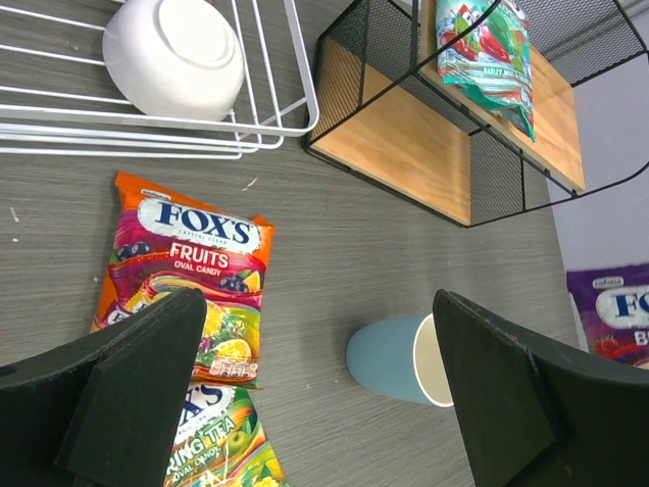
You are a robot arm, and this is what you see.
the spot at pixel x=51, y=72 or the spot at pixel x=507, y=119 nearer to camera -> the spot at pixel x=51, y=72
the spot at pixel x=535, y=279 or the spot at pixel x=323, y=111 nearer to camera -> the spot at pixel x=323, y=111
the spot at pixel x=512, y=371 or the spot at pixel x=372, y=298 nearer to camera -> the spot at pixel x=512, y=371
